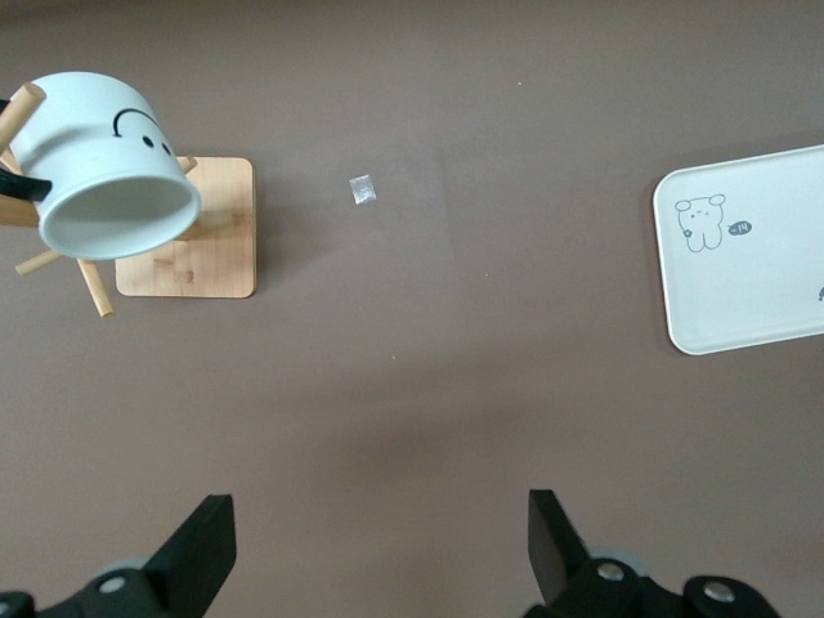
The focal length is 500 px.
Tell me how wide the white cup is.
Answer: roughly 3.2 in
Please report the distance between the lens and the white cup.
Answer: roughly 12.4 in
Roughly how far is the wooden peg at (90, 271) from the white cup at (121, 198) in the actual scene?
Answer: roughly 2.8 in
